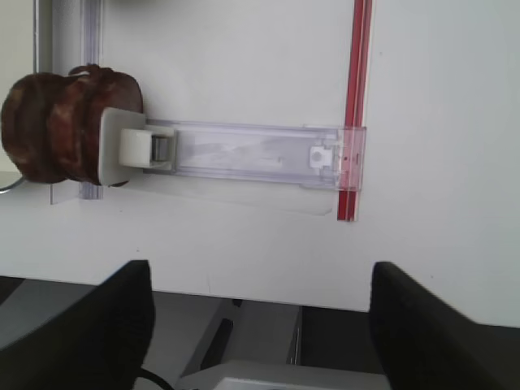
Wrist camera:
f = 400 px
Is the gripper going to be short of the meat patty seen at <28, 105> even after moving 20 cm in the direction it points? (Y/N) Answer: N.
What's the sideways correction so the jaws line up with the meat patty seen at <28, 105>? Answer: Left 11.1 cm.
